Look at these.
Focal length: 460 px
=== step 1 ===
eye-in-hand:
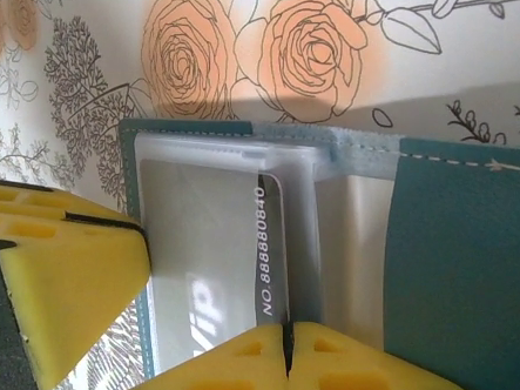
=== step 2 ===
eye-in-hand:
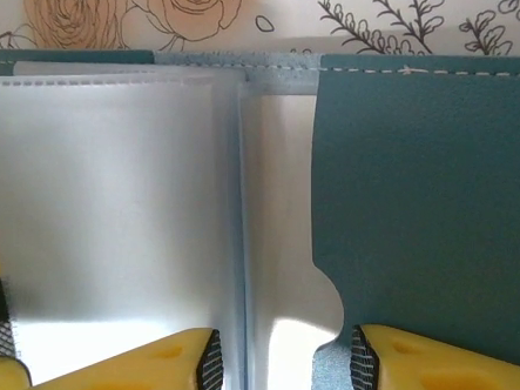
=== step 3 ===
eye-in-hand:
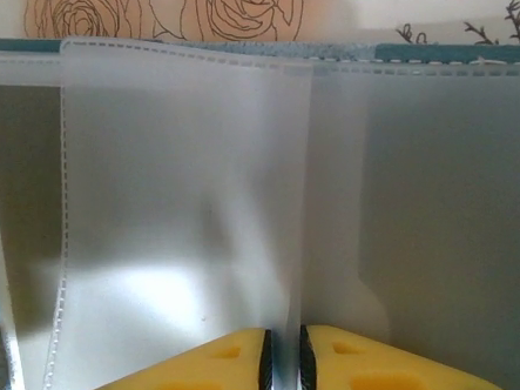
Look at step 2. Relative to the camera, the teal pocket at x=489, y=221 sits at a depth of 3in.
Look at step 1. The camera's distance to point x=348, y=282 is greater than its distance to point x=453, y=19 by 1in.
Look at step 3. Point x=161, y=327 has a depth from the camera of 4in.
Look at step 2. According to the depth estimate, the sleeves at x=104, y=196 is 4in from the camera.
